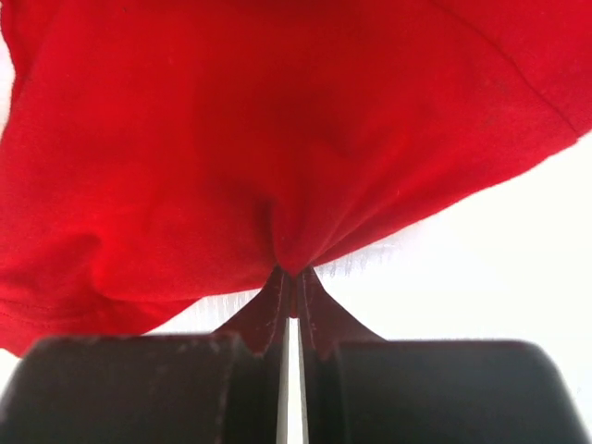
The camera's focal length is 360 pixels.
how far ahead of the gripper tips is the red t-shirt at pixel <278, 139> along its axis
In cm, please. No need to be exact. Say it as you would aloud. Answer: Two centimetres
